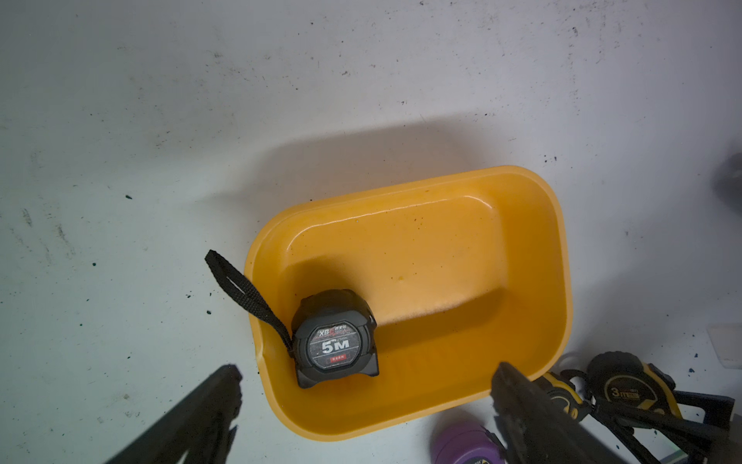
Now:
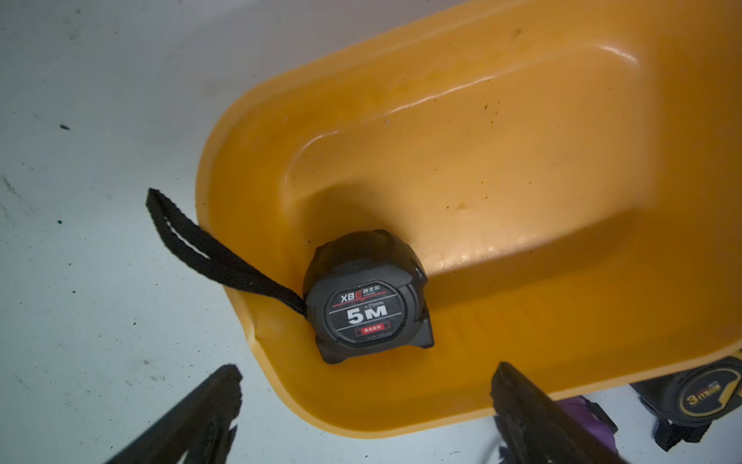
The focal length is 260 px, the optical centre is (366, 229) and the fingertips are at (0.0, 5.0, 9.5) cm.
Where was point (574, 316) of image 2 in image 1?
[469, 355]
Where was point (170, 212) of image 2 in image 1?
[225, 266]
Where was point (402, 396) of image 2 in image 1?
[354, 412]
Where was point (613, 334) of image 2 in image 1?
[490, 365]
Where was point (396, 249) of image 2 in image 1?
[358, 301]
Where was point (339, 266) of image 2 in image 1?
[321, 309]
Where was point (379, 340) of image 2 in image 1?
[342, 367]
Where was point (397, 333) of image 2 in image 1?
[354, 361]
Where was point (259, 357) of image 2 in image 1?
[262, 370]
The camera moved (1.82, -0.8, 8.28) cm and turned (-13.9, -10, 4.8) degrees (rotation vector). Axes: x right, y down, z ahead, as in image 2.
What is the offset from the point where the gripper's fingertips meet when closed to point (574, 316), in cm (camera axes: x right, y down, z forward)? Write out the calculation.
In image 1: (469, 355)
Lens distortion: small
With the camera's turn undone = (469, 355) rotated by (13.9, 10, -4.8) degrees = (523, 281)
Shift in x = 523 - 574 = -51 px
Pixels from centre = 523 - 366 = 157 px
Depth = (focal length × move right - pixels from centre × move ahead) / shift = (260 × 1.82 - 157 × 8.28) / (-51) = (473.2 - 1299.96) / (-51) = -826.76 / (-51) = 16.2 cm
Right of the camera ≈ 12.9 cm
Down from the camera ≈ 5.1 cm
From the fingertips = (right, down, depth) - fingertips = (12.9, 5.1, 16.2) - (0.0, 5.0, 9.5) = (12.9, 0.1, 6.7) cm
Between the fingers? no
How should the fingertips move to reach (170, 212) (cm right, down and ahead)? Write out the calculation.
In image 1: (225, 266)
Lens distortion: small
With the camera's turn undone = (225, 266) rotated by (13.9, 10, -4.8) degrees = (281, 211)
Shift in x = 281 - 170 = 111 px
Pixels from centre = 281 - 366 = -85 px
Depth = (focal length × move right - pixels from centre × move ahead) / shift = (260 × 1.82 - (-85) × 8.28) / 111 = (473.2 - (-703.8)) / 111 = 1177 / 111 = 10.6 cm
Right of the camera = (x - centre x) × depth / focal length = (170 - 366) × 10.6 / 260 = -8.0 cm
Down from the camera = (y - centre y) × depth / focal length = (212 - 229) × 10.6 / 260 = -0.7 cm
From the fingertips = (right, down, depth) - fingertips = (-8.0, -0.7, 10.6) - (0.0, 5.0, 9.5) = (-8.0, -5.7, 1.1) cm
Between the fingers? no
